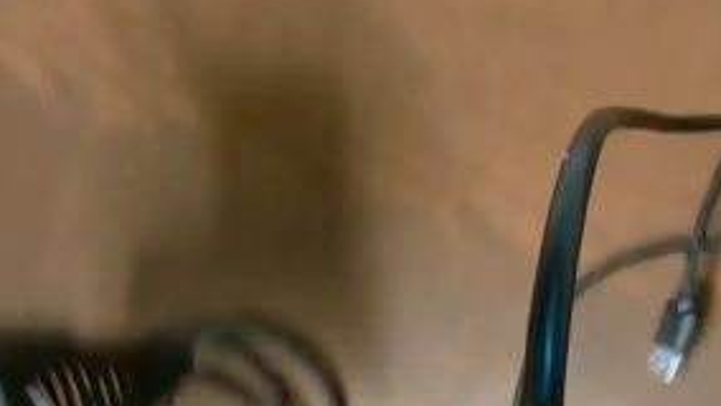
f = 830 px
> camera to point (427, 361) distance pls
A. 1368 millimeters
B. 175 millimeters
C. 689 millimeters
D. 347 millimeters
D.
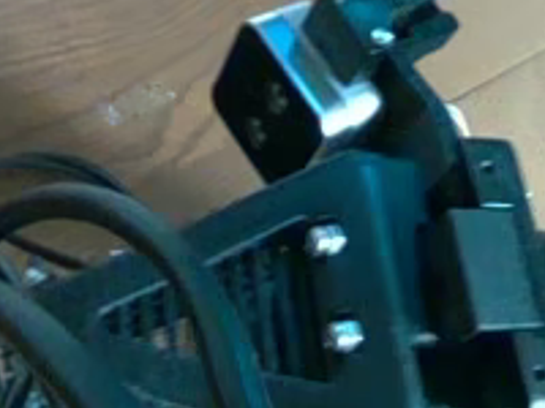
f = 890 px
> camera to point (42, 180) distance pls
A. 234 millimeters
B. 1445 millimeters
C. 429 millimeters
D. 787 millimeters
C.
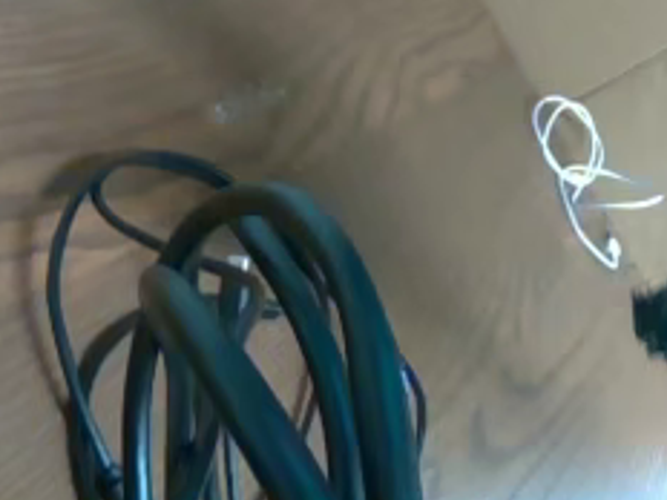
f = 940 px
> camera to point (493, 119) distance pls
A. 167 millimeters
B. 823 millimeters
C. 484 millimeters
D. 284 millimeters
B.
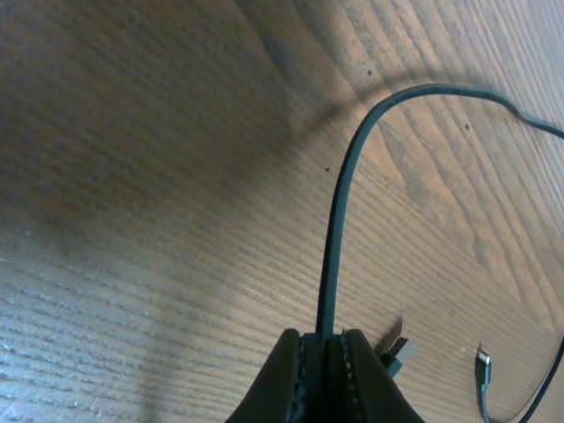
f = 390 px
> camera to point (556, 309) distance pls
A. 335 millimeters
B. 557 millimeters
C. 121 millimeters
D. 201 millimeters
A.
